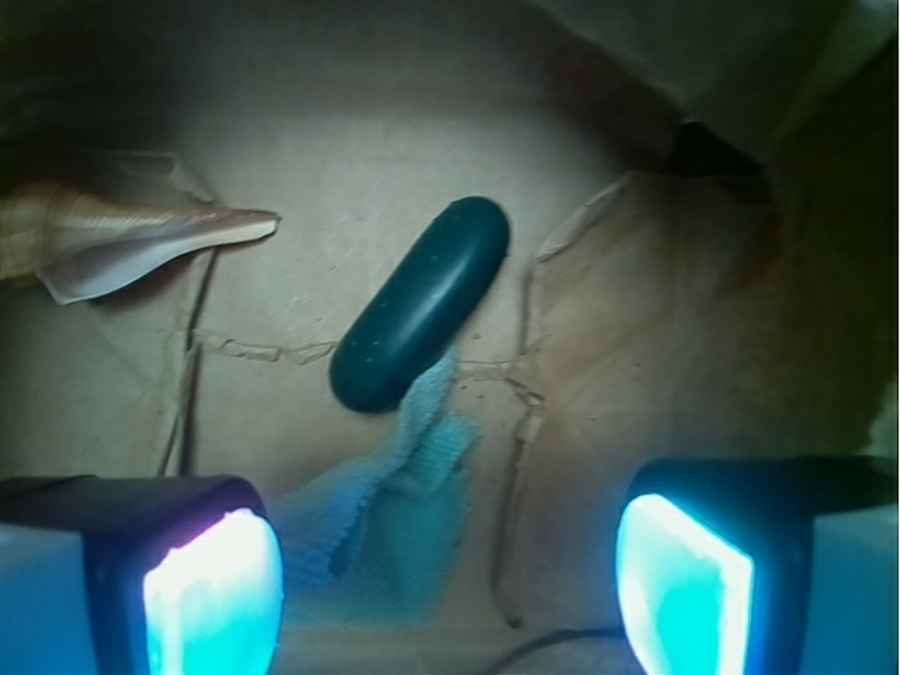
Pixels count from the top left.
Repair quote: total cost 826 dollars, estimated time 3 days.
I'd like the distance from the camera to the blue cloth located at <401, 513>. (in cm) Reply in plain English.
Around 13.4 centimetres.

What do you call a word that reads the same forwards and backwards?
A palindrome

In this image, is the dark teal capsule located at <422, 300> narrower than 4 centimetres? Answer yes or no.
Yes

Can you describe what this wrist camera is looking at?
The camera looks down at a crumpled brown, paper-like surface holding a smooth dark teal rounded object, a light blue-green cloth and a spiral seashell that is partly out of view. Two dark gripper fingers with glowing cyan-white faces reach in from the bottom corners. The lighting is dim toward the edges.

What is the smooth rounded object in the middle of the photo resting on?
It is resting on a creased brown, paper-like surface.

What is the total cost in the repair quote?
826 dollars

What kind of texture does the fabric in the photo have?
Ribbed or woven

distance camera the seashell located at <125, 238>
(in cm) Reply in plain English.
I'd say 12.3 centimetres.

